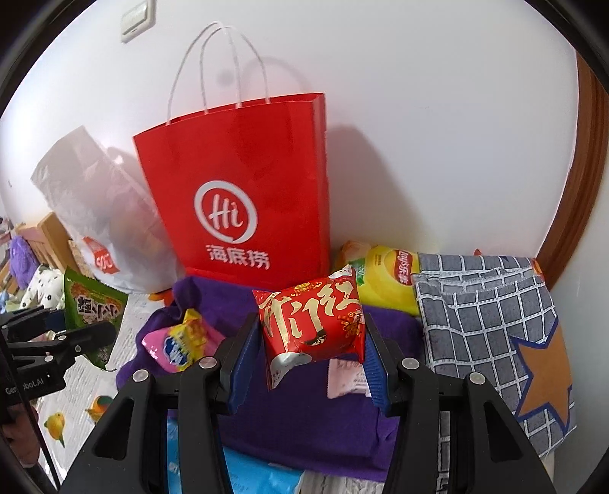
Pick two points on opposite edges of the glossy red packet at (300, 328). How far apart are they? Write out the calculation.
Real span ~ 4.7 cm
Edges: (264, 339), (362, 312)
Apparent span = sqrt((362 - 264)**2 + (339 - 312)**2) = 102 px
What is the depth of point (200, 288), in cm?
34.3
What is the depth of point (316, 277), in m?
0.288
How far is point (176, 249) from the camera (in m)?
0.317
